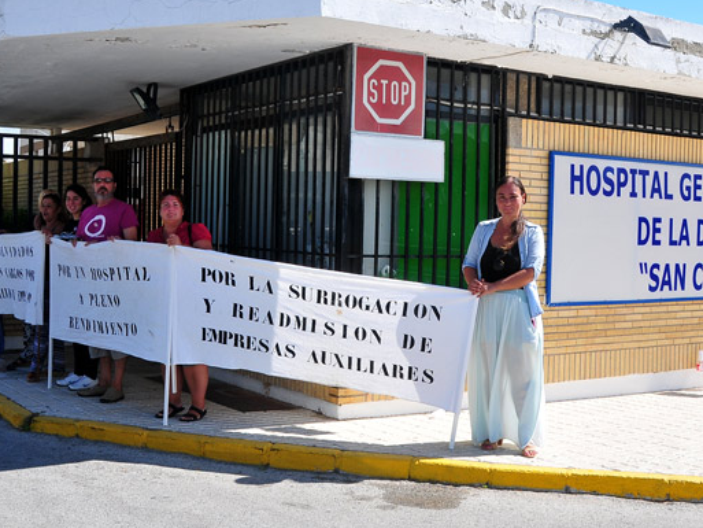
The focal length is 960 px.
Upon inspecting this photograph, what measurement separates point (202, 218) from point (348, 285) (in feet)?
12.8

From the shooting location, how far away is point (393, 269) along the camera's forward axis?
831 centimetres

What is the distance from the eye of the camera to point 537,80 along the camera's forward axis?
30.1 ft

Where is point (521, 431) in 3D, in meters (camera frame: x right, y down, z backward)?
(1.19, 1.17, -6.69)

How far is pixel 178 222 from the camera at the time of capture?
304 inches

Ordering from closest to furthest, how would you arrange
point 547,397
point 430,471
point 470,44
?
point 430,471 < point 470,44 < point 547,397

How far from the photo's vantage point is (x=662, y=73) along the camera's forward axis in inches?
352

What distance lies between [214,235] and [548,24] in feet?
13.4

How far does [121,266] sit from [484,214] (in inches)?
129

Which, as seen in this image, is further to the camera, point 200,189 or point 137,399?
point 200,189

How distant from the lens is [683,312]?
1008cm

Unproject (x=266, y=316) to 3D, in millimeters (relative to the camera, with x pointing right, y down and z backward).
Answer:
(-618, 379, -7047)

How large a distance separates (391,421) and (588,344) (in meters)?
2.48

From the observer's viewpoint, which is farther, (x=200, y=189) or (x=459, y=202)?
(x=200, y=189)

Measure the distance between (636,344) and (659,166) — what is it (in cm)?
185

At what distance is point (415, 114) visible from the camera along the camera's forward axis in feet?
26.9

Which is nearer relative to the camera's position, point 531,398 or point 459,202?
point 531,398

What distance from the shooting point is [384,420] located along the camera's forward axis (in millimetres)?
8003

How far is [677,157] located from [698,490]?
4931 mm

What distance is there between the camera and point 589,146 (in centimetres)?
939

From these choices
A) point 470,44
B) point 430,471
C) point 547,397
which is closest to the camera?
point 430,471

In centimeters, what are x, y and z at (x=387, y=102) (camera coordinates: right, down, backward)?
(30, -135, -803)

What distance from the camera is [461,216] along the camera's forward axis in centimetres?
868
